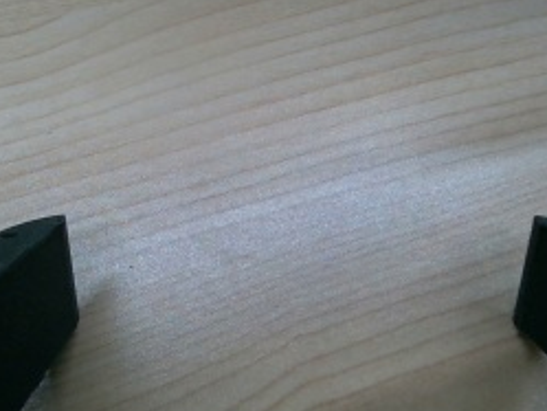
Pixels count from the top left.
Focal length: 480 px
[INFO] depth of pixel (x=326, y=126): 6.6 cm
[INFO] measured depth of pixel (x=460, y=75): 7.2 cm
[INFO] true distance pixel (x=185, y=168) to pixel (x=405, y=328): 3.3 cm
[INFO] distance from pixel (x=326, y=126) to pixel (x=501, y=106): 2.6 cm
[INFO] depth to pixel (x=91, y=78): 6.6 cm
[INFO] pixel (x=405, y=328) z-depth: 5.4 cm
[INFO] pixel (x=501, y=106) camera depth: 7.0 cm
[INFO] measured distance pixel (x=460, y=75) to pixel (x=392, y=176): 2.1 cm
